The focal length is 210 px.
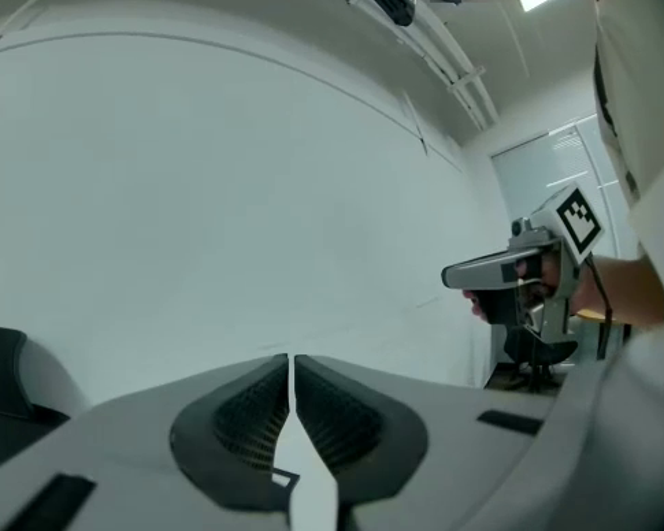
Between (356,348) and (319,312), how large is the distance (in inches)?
7.46

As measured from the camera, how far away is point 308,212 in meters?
0.597

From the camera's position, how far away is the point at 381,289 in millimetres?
758

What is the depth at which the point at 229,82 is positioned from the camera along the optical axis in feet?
1.538

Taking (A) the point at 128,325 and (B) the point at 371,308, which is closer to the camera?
(A) the point at 128,325

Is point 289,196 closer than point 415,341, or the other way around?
point 289,196

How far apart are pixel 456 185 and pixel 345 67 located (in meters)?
1.270

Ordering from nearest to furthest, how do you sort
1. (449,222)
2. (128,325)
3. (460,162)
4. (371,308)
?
(128,325)
(371,308)
(449,222)
(460,162)

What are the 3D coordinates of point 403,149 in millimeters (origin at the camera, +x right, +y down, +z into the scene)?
(429, -650, 1086)

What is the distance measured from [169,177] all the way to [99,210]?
0.174 m

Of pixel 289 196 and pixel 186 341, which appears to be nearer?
pixel 186 341

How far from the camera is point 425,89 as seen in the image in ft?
6.220

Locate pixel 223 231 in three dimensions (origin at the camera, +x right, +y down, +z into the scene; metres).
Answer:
(-0.249, -0.077, 0.430)

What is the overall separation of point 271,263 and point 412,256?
0.674 metres

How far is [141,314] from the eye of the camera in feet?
0.982

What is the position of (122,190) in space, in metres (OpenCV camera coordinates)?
(-0.438, -0.157, 0.283)

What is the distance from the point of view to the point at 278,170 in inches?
21.61

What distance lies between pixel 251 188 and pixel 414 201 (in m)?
0.847

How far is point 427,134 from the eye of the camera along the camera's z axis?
149.9cm

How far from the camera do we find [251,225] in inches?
18.76

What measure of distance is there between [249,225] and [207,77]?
20.69 inches

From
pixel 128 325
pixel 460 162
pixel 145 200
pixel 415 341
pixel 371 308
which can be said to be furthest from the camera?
pixel 460 162

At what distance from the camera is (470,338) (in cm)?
134.0
